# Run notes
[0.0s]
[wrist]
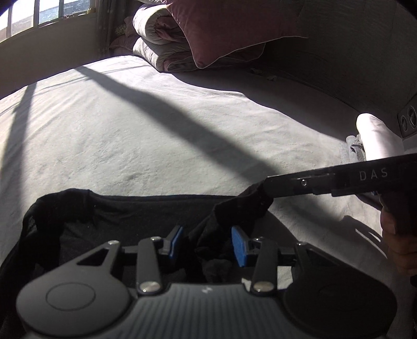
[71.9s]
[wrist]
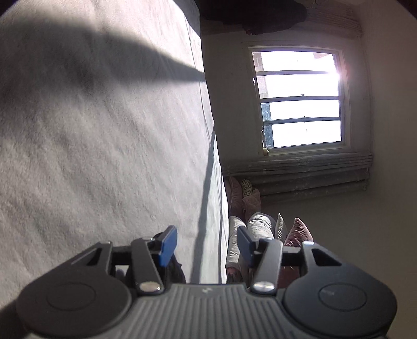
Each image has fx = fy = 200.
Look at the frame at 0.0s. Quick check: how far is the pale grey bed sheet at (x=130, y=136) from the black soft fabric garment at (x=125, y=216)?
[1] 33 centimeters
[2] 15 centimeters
[2] 15 centimeters
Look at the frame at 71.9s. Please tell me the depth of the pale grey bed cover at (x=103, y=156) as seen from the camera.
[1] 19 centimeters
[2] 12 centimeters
[2] 12 centimeters
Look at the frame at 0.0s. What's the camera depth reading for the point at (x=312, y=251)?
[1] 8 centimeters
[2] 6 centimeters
[1] 8 centimeters
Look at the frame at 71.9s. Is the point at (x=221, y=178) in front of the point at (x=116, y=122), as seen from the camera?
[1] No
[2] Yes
[1] No
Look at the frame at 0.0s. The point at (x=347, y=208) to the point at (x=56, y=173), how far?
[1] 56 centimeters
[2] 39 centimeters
[2] 39 centimeters
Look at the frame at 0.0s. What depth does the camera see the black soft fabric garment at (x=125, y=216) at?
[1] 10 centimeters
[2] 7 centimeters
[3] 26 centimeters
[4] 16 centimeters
[4] 16 centimeters
